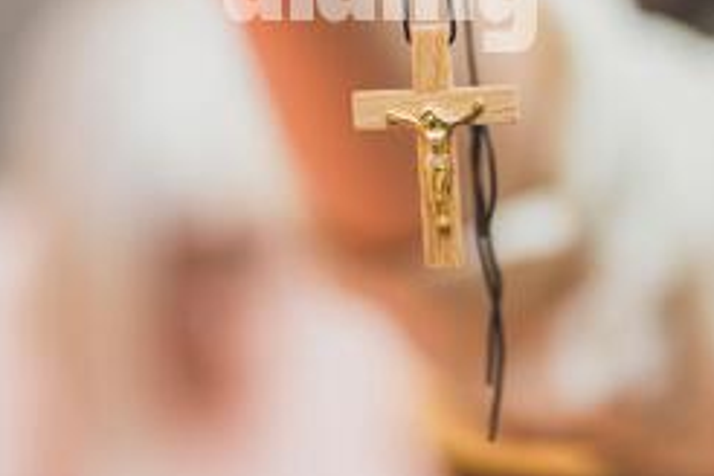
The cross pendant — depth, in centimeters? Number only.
35.5
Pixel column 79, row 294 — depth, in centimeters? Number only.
40.9
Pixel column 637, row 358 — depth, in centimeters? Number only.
40.1
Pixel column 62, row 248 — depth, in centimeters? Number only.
40.9
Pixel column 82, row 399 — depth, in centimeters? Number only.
41.0
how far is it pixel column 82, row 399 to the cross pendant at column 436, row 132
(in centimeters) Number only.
9.4
